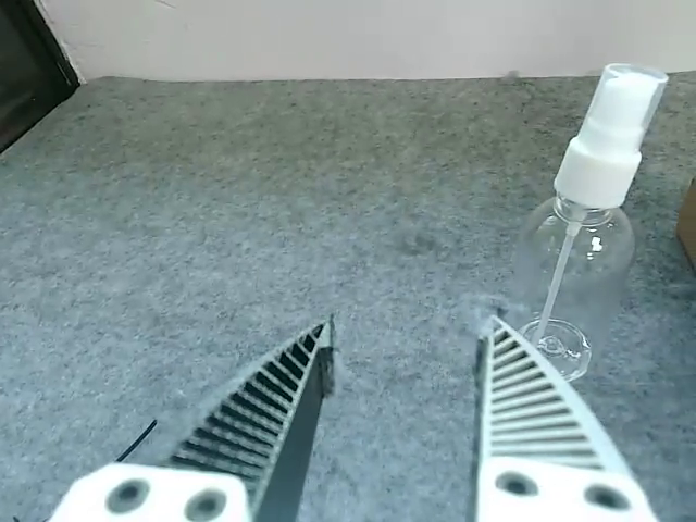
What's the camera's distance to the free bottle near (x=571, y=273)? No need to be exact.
around 18 centimetres

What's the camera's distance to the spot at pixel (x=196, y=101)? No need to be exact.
around 48 centimetres

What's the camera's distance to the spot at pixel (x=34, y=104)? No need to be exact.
around 53 centimetres

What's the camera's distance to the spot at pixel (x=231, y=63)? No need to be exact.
around 49 centimetres

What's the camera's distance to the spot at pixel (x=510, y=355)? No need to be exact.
around 11 centimetres

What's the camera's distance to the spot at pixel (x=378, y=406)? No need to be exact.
around 24 centimetres

